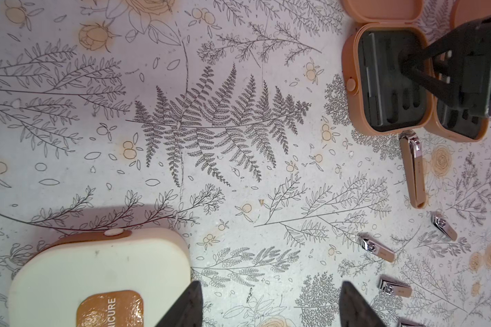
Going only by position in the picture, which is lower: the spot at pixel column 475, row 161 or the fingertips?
the fingertips
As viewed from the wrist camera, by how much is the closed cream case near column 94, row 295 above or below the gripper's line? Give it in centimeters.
5.7 cm down
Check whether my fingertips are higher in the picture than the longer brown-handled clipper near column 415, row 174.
no
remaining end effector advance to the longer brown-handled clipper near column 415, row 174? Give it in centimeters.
approx. 16.8 cm
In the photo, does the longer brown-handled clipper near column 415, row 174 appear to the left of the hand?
no
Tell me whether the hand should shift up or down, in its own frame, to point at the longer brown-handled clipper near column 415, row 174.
down
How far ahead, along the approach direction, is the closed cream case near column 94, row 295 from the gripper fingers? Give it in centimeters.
approx. 3.6 cm
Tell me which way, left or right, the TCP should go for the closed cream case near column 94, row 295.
left
